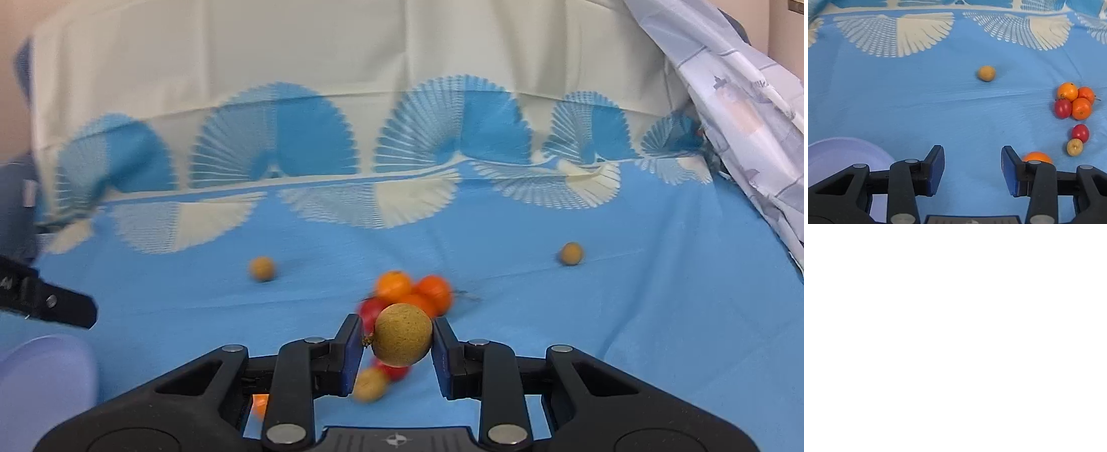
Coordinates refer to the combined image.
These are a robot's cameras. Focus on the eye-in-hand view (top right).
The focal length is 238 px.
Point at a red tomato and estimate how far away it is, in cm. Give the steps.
Position in the image: (1062, 108)
Endpoints: (1063, 98), (1063, 118)
Span in the image = 118 − 98 = 20 px
True span ≈ 3.3 cm
Distance = focal length × true span ÷ span in the image = 238 × 3.3 ÷ 20 = 39.3 cm
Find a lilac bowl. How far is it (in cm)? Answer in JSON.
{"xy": [831, 164], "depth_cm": 25.9}
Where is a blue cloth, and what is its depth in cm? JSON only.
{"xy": [885, 104], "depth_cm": 34.5}
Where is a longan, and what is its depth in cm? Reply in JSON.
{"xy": [1075, 147], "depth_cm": 32.1}
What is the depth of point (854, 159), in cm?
26.9
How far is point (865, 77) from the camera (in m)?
0.37
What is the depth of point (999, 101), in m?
0.38
